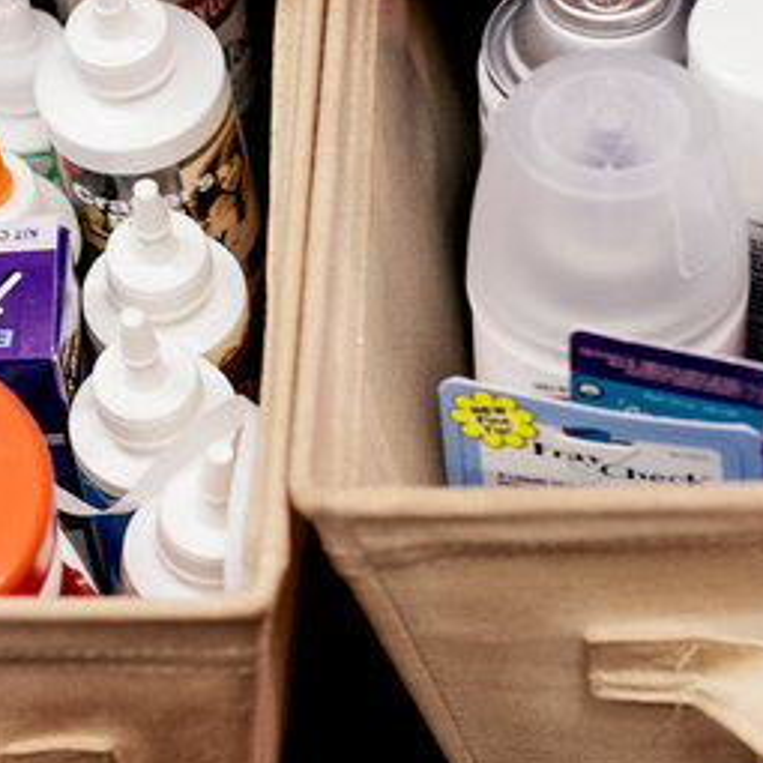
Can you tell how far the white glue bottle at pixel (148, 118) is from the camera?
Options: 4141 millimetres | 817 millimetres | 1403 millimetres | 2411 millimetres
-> 817 millimetres
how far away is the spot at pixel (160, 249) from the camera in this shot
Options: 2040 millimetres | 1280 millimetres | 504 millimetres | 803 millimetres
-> 803 millimetres
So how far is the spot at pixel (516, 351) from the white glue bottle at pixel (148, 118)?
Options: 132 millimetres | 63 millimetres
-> 132 millimetres
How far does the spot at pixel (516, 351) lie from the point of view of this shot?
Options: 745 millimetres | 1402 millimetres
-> 745 millimetres
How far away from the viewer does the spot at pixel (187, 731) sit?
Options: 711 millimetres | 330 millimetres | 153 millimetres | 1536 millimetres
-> 711 millimetres
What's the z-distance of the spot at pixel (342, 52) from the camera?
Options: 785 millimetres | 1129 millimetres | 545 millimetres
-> 785 millimetres
